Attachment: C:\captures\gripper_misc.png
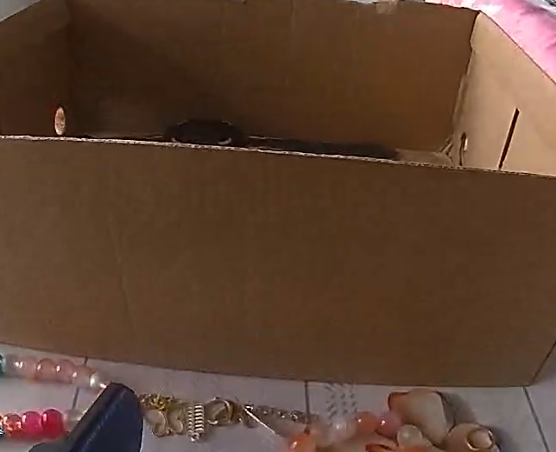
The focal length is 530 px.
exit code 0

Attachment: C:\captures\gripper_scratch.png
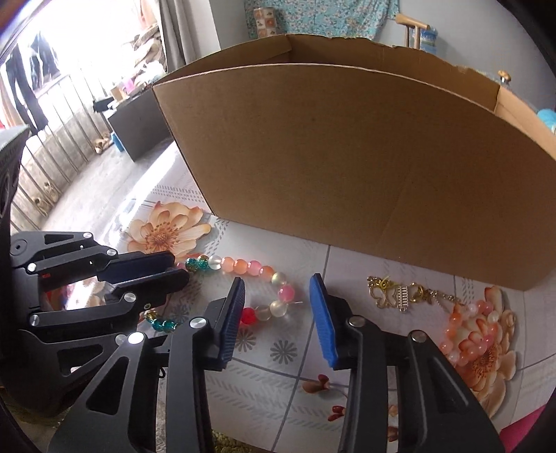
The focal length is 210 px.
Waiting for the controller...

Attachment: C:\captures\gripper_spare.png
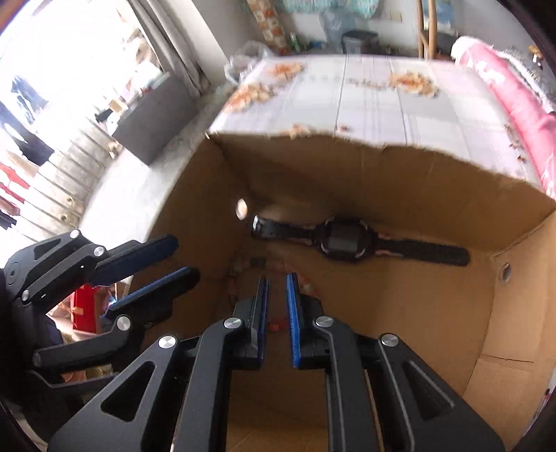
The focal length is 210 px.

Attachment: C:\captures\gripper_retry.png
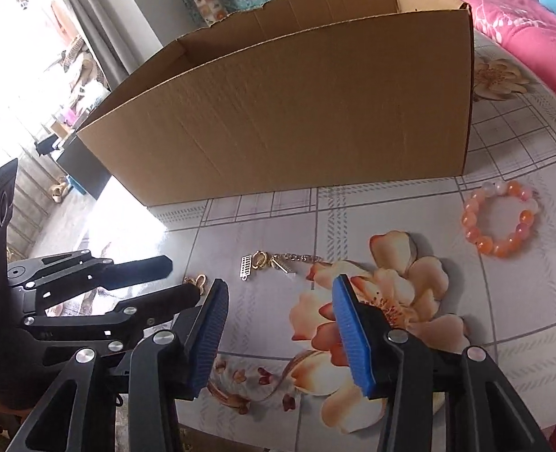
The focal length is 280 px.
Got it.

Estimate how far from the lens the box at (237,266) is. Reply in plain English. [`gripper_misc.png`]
0.185 m, roughly.
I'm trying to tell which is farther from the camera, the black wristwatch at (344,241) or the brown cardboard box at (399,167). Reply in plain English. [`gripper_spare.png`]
the black wristwatch
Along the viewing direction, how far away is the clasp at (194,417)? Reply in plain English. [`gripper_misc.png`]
Roughly 0.209 m.
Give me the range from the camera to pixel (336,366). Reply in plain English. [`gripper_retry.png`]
0.128 m.
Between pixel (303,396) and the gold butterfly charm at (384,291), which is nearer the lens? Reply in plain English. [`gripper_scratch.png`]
The closer one is pixel (303,396).
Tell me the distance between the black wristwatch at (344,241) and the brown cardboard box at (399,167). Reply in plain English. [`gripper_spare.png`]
approx 0.088 m
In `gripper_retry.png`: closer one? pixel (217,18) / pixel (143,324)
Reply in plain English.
Should be pixel (143,324).
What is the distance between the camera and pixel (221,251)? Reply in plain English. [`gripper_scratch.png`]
Somewhere near 0.154 m.
